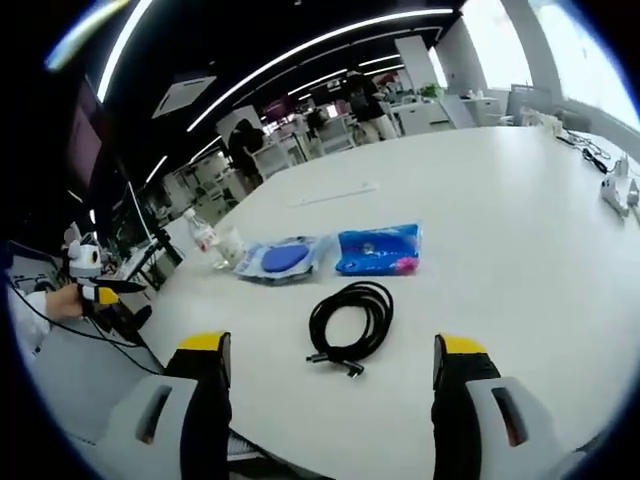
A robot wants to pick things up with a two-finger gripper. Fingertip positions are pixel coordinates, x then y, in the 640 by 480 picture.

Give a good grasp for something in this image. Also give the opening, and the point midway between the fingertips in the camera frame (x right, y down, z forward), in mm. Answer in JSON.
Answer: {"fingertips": [[355, 320], [398, 293]], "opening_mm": 64, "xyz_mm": [60, 79, 253]}

